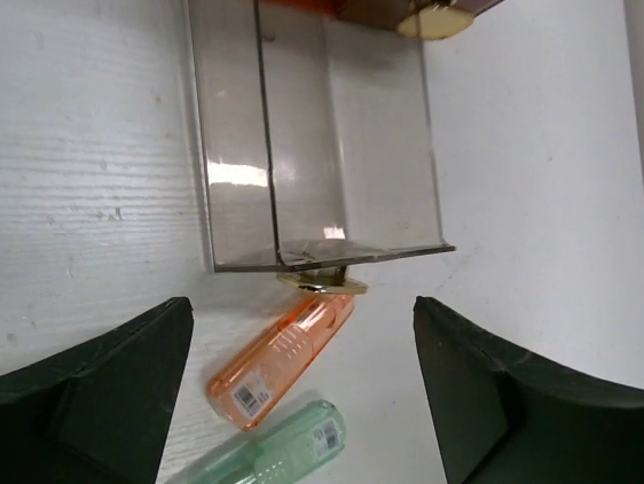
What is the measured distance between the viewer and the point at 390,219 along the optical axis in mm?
257

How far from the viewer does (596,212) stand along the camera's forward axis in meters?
0.401

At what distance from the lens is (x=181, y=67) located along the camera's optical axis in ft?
0.645

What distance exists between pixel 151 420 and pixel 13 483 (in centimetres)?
5.1

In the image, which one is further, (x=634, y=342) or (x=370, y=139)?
(x=634, y=342)

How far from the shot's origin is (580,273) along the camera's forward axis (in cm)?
37.3

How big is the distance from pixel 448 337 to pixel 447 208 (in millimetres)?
191

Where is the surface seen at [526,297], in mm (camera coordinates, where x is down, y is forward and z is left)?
(41, 326, -149)

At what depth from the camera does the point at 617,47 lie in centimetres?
46.0

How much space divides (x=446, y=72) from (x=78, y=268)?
9.89 inches

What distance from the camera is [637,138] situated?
467 mm

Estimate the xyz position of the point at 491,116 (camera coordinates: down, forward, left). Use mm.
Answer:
(-90, 324, -121)

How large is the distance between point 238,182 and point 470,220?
16.5cm

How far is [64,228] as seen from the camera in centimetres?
16.4

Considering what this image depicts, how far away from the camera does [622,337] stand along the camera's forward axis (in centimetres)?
40.6

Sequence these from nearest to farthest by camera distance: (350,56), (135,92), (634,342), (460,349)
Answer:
(460,349), (135,92), (350,56), (634,342)

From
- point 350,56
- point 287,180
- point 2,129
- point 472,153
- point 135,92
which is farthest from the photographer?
point 472,153

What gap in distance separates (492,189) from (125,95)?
9.46 inches

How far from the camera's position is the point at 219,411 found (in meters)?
0.185

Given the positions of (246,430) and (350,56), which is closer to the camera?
(246,430)

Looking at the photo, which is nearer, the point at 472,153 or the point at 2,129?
the point at 2,129

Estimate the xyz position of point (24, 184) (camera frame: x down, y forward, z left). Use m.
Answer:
(-0.021, 0.159, 0.106)

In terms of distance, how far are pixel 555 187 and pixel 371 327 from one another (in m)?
0.222
